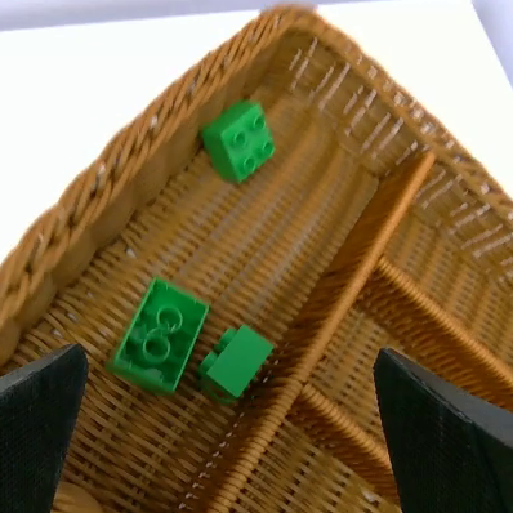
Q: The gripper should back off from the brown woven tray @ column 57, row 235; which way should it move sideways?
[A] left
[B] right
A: [B]
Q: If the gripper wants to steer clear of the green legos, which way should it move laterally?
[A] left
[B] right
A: [B]
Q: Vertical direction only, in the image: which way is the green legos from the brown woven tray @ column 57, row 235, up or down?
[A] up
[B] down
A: [B]
